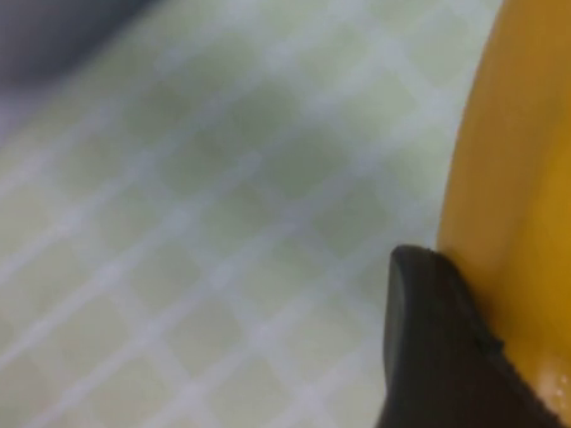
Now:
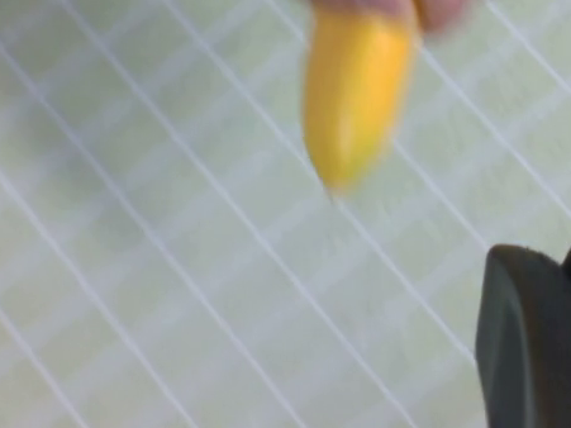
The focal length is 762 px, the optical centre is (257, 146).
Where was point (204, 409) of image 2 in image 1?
out of view
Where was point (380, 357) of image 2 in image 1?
out of view
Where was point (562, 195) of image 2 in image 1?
out of view
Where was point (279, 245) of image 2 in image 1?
hidden
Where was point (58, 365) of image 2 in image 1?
out of view
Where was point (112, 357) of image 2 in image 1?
out of view
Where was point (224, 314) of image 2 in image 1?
out of view
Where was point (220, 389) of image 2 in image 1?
out of view
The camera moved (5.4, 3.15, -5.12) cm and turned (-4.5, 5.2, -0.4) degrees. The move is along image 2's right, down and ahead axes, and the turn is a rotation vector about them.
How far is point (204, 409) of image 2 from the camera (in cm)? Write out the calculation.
Match in image 1: out of view, so can't triangulate
Depth ≈ 44.5 cm
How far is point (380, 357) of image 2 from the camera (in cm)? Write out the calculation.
Match in image 1: out of view, so can't triangulate
Depth ≈ 43.0 cm
